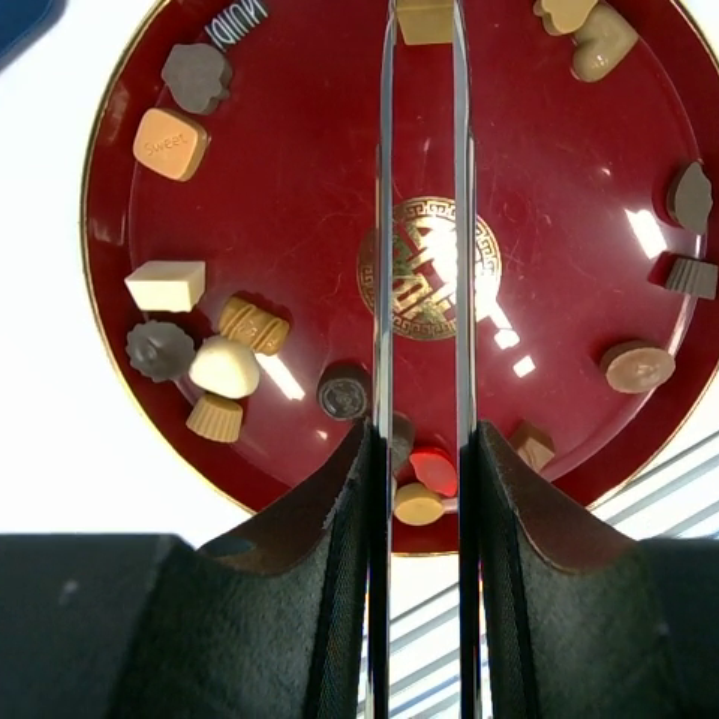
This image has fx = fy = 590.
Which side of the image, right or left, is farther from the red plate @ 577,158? left
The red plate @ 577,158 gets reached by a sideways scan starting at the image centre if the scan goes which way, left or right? right
